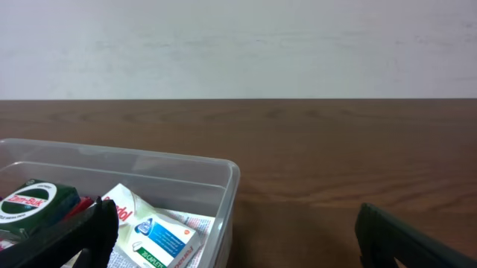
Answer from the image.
1. Say the depth of the container near (186, 183).
Approximately 26.4 cm.
2. What is the lateral distance, with direction, from the gripper tips to the container near (186, 183)?
Left by 5.5 cm.
